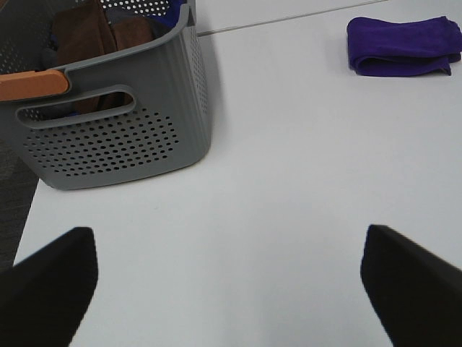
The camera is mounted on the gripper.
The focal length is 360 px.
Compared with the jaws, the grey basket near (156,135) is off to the left.
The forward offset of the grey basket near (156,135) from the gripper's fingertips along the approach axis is 29.3 centimeters.
